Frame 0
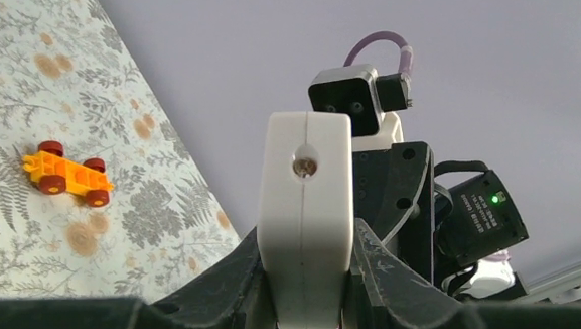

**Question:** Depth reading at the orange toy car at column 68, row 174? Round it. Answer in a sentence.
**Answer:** The depth of the orange toy car at column 68, row 174 is 54 cm.

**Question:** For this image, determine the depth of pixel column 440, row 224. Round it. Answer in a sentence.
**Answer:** The distance from the camera to pixel column 440, row 224 is 30 cm.

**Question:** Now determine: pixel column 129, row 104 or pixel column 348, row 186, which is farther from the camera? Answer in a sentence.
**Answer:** Of pixel column 129, row 104 and pixel column 348, row 186, the more distant from the viewpoint is pixel column 129, row 104.

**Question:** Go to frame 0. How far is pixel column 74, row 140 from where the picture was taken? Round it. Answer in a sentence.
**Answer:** Looking through the camera, pixel column 74, row 140 is about 62 cm away.

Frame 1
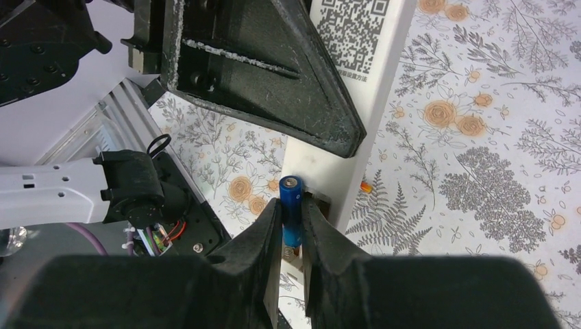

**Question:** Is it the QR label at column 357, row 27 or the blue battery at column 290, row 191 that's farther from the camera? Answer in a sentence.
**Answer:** Comparing the blue battery at column 290, row 191 and the QR label at column 357, row 27, the more distant object is the blue battery.

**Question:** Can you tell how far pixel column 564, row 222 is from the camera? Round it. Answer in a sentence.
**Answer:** From the lens, pixel column 564, row 222 is about 33 cm away.

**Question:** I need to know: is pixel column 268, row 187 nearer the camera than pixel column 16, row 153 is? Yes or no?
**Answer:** yes

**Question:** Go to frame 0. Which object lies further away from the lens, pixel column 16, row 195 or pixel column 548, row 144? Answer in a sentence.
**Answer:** Between pixel column 16, row 195 and pixel column 548, row 144, the object deeper in the scene is pixel column 548, row 144.

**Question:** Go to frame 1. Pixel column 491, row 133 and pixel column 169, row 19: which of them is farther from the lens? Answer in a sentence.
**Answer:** Of the pair pixel column 491, row 133 and pixel column 169, row 19, the one farther out is pixel column 491, row 133.

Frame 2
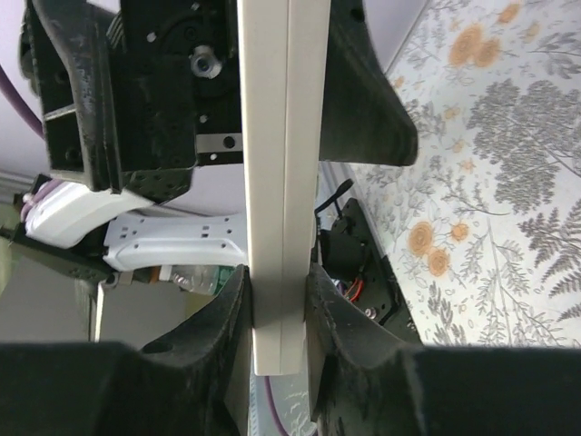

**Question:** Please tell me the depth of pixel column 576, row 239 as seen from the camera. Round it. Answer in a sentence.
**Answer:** Pixel column 576, row 239 is at a depth of 28 cm.

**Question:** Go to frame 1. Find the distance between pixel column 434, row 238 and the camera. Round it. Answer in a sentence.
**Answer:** Pixel column 434, row 238 appears at a camera distance of 36 cm.

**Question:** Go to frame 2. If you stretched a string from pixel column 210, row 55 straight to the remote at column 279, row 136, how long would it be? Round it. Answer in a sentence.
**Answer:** The Euclidean distance from pixel column 210, row 55 to the remote at column 279, row 136 measures 11 cm.

